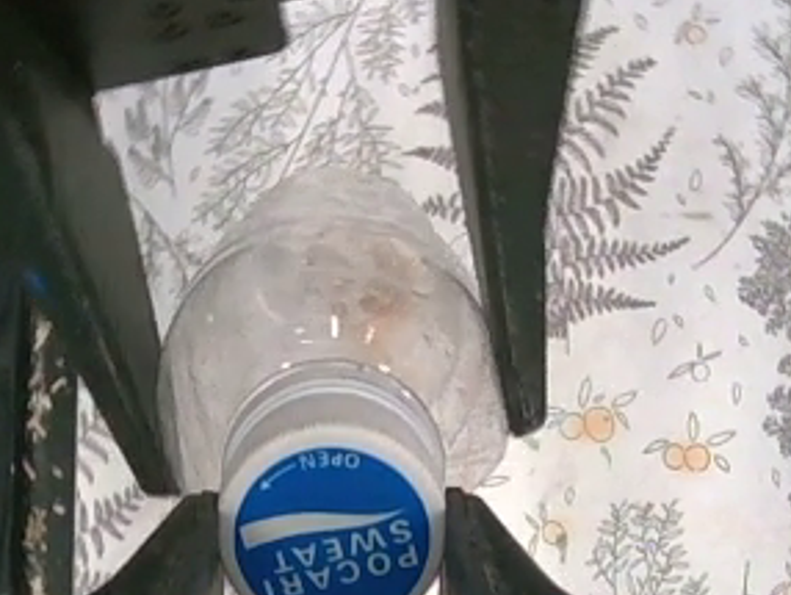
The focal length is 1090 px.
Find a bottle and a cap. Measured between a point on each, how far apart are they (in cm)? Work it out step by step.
Bottle: at (330, 391), depth ≈ 14.5 cm
Cap: at (330, 505), depth ≈ 13.3 cm
Offset in the image plane ≈ 1.4 cm
Depth offset = 14.5 − 13.3 = 1.2 cm
Distance = √(offset in the image plane² + depth offset²) = √(1.4² + 1.2²) = 1.8 cm
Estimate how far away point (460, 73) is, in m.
0.157
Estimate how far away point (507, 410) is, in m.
0.184
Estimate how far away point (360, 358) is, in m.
0.167
